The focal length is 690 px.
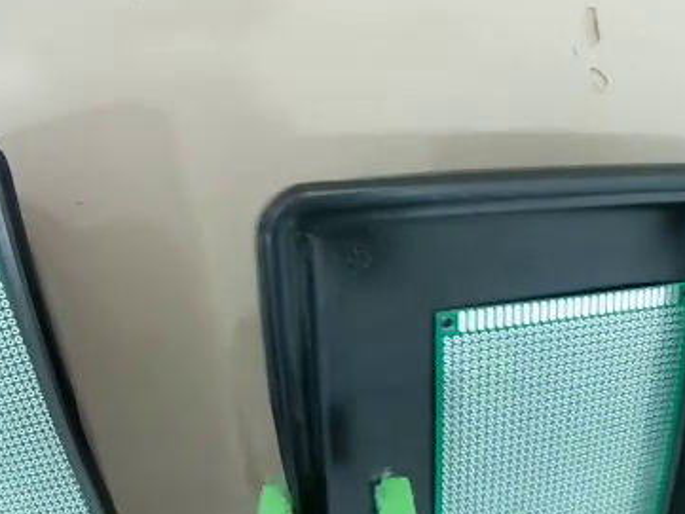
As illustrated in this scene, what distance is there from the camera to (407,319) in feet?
0.537

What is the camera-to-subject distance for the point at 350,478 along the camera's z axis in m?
0.176

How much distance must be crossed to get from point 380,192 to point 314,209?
0.013m

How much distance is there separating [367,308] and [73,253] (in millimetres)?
73

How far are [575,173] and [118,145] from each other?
0.103 metres

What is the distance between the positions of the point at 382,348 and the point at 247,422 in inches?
1.62

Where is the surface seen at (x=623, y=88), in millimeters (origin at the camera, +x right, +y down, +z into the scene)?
(71, -44, 163)

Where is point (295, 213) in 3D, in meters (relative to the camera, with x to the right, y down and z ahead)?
(-0.009, -0.008, 0.126)

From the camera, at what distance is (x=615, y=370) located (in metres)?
0.179

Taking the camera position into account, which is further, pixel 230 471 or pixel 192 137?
pixel 230 471

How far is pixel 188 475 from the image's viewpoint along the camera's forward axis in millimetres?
176

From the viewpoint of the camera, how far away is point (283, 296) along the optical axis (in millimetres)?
133

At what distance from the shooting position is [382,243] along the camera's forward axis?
0.158m

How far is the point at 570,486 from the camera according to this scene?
188 millimetres

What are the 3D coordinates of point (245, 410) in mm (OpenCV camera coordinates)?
(-25, 39, 173)

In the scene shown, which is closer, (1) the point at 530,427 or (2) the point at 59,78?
(2) the point at 59,78

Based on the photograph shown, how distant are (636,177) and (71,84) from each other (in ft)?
0.425

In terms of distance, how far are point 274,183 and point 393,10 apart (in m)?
0.049

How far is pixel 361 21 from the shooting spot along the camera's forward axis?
0.503 feet

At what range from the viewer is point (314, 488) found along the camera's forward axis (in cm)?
14.6
